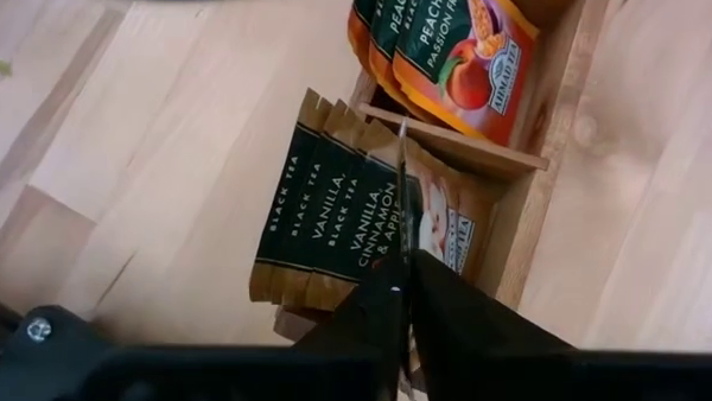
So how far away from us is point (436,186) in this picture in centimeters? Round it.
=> approximately 15 centimetres
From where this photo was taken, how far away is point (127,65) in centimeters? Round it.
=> approximately 21 centimetres
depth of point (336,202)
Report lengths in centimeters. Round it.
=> approximately 12 centimetres
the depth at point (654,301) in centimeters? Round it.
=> approximately 17 centimetres
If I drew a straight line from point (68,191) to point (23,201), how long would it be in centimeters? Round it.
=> approximately 3 centimetres
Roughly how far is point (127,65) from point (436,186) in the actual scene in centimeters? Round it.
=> approximately 18 centimetres
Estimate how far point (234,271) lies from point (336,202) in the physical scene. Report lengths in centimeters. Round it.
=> approximately 9 centimetres
